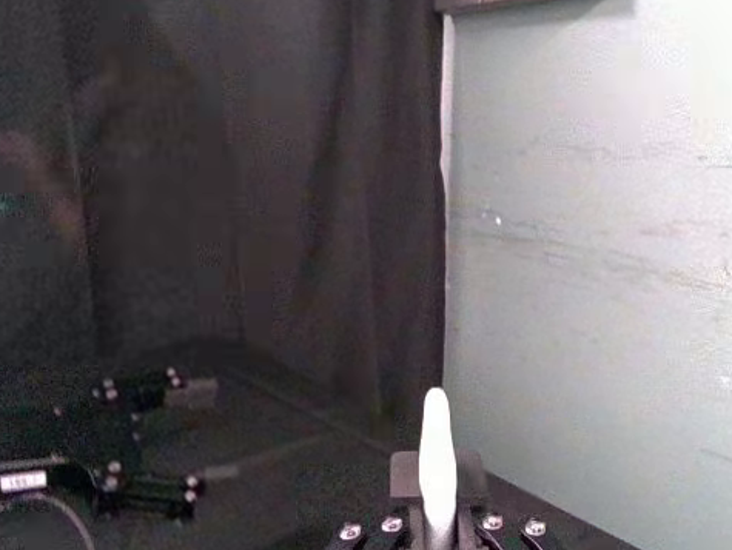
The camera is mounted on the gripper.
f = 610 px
Would you say the spot at pixel (484, 345) or the spot at pixel (629, 70) is farther from the camera? Answer: Of the spot at pixel (484, 345) and the spot at pixel (629, 70), the one with the larger depth is the spot at pixel (484, 345).
Give the depth of the spot at pixel (113, 251) relative to the camera. Answer: Looking through the camera, the spot at pixel (113, 251) is about 31.6 inches away.
Give the depth of the spot at pixel (53, 20) relative to the camera. Answer: The scene depth at the spot at pixel (53, 20) is 27.3 inches.
